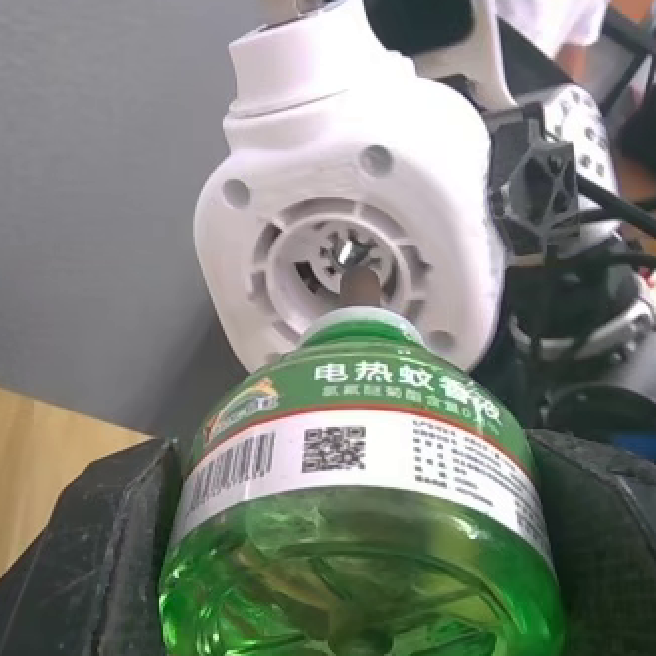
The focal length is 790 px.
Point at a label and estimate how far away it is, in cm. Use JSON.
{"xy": [370, 446], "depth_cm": 7.6}
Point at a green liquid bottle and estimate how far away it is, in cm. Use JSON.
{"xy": [360, 589], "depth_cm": 7.8}
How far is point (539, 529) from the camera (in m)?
0.079
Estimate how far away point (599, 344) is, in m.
0.335
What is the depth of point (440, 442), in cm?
7.8
